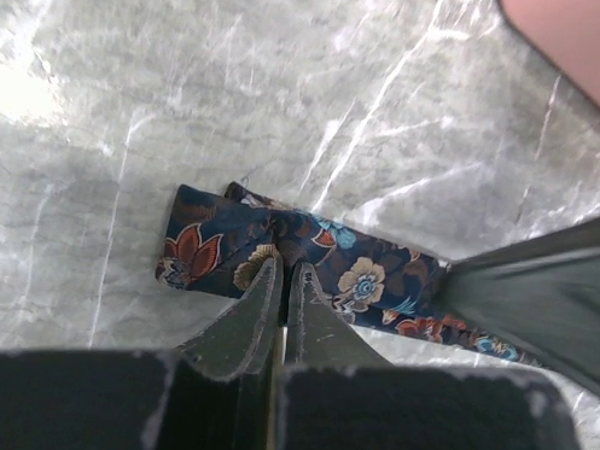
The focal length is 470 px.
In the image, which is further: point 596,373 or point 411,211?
point 411,211

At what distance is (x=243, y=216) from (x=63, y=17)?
0.290ft

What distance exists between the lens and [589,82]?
0.281 m

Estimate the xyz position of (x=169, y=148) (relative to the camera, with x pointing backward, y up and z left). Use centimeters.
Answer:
(-17.3, 2.8, 4.7)

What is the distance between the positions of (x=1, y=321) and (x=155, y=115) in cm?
8.4

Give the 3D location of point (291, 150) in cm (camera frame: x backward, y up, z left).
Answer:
(-19.8, 3.1, 0.3)

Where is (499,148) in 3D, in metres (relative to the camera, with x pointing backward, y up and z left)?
(-0.266, 0.044, -0.114)

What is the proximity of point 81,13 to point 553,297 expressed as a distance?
0.555ft

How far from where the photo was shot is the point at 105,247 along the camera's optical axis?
0.166m

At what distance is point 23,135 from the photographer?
0.149 m

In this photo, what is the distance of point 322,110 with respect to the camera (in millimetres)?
204

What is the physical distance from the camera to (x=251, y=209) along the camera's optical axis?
0.598 ft

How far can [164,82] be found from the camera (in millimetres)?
169

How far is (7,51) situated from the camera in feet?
0.473

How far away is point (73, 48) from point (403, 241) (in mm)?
166

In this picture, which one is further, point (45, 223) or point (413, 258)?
point (413, 258)

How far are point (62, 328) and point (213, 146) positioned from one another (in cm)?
8.3

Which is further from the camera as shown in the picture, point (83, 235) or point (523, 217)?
point (523, 217)

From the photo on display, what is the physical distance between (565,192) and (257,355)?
0.295 meters

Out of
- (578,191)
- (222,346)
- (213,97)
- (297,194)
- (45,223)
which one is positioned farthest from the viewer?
(578,191)

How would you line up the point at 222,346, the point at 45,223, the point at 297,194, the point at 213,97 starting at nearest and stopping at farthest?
the point at 222,346, the point at 45,223, the point at 213,97, the point at 297,194

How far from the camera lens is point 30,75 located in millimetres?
148

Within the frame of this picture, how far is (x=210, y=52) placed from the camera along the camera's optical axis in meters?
0.176
